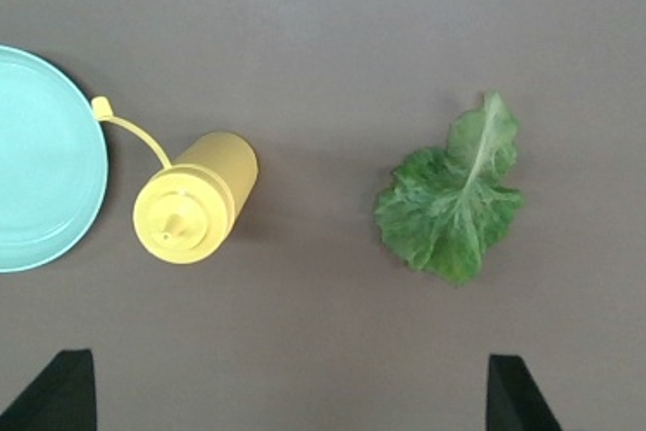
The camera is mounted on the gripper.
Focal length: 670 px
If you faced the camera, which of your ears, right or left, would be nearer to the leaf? left
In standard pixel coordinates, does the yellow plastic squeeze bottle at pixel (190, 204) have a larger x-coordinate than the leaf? no
